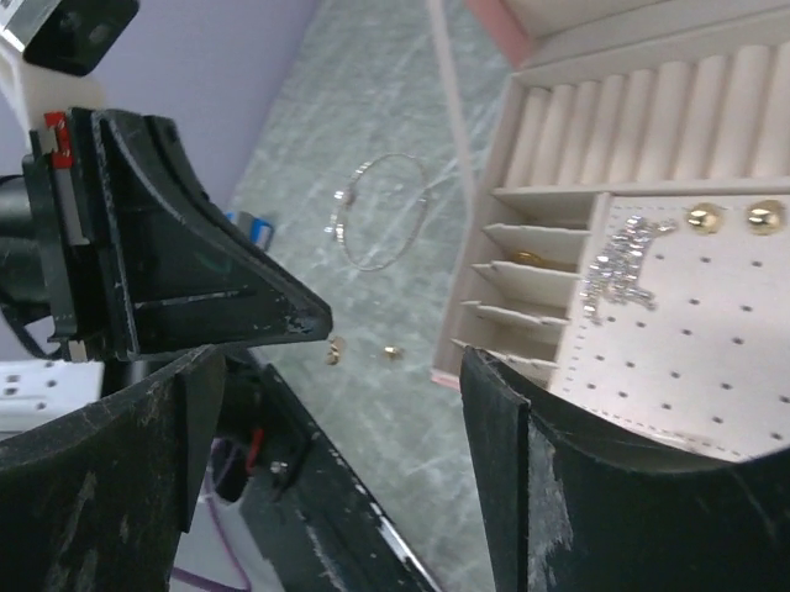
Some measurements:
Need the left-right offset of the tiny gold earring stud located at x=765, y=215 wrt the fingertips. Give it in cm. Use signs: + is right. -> +14.8
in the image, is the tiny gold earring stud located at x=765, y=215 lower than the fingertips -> no
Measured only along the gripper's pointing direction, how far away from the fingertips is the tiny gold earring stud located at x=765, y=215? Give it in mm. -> 61
